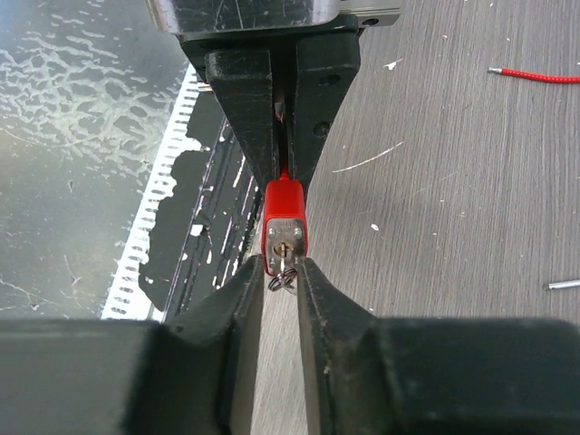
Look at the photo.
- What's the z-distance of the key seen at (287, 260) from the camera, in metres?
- 0.145 m.
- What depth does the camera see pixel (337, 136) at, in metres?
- 0.384 m.
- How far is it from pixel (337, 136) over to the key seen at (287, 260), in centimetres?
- 26.8 cm.
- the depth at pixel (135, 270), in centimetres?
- 37.3 cm.
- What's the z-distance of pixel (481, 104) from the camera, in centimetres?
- 37.0 cm.
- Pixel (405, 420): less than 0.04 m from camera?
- Yep.
